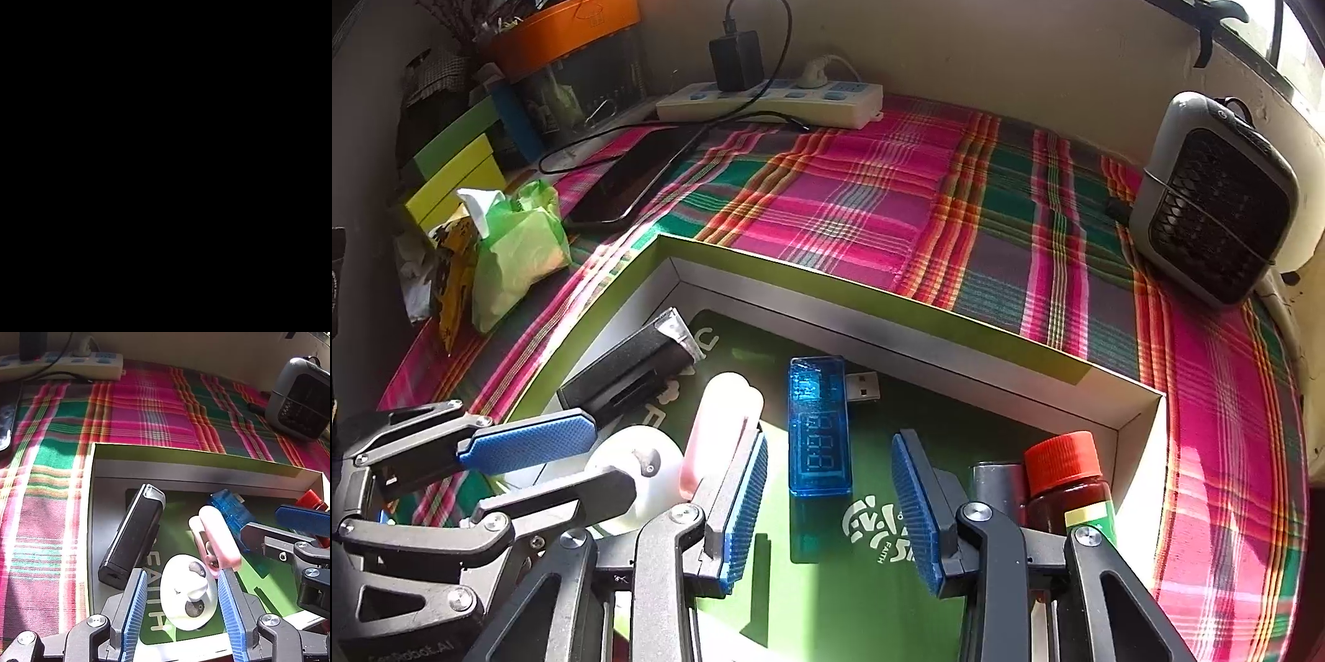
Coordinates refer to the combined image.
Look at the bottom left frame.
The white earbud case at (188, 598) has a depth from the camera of 12.1 cm.
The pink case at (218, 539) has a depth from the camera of 14.9 cm.
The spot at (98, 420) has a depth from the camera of 24.7 cm.
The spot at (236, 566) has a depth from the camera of 14.6 cm.
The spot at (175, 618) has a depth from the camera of 11.6 cm.
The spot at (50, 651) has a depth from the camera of 6.4 cm.
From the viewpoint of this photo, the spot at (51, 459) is 19.2 cm away.
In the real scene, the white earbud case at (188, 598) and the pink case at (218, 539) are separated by 4.6 cm, point to point.
